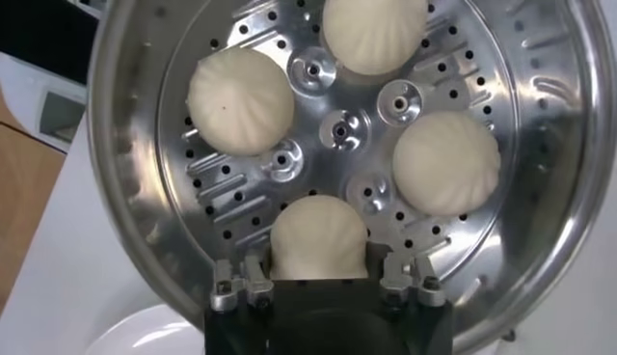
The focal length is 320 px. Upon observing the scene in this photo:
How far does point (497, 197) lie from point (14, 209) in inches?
59.12

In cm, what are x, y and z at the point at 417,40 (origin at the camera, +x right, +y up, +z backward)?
(7.1, 9.4, -21.2)

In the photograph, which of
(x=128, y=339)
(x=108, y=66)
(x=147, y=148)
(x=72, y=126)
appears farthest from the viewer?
(x=72, y=126)

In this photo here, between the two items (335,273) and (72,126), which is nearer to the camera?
(335,273)

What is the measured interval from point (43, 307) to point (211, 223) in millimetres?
329

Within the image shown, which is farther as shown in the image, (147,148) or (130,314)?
(130,314)

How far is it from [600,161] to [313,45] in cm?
18.5

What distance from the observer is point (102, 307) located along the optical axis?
0.392 meters

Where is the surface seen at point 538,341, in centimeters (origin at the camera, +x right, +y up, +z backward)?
(28.4, -20.2, -39.8)

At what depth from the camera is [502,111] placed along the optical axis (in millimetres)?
225

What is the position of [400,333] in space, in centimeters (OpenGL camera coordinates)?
(3.7, -6.4, -13.3)

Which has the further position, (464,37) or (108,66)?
(464,37)

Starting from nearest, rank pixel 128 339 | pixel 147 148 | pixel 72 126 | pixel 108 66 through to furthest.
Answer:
pixel 108 66, pixel 147 148, pixel 128 339, pixel 72 126

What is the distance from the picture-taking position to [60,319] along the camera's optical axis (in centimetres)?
39.1

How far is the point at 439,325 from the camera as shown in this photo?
5.54 inches

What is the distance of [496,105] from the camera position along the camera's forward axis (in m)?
0.226

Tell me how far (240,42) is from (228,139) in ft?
0.245

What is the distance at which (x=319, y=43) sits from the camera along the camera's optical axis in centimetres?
22.7

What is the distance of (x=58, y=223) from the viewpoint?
0.390 metres

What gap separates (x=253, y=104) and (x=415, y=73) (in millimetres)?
118

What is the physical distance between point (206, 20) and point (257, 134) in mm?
92

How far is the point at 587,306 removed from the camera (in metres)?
0.399

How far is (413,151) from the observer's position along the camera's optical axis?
0.208 metres
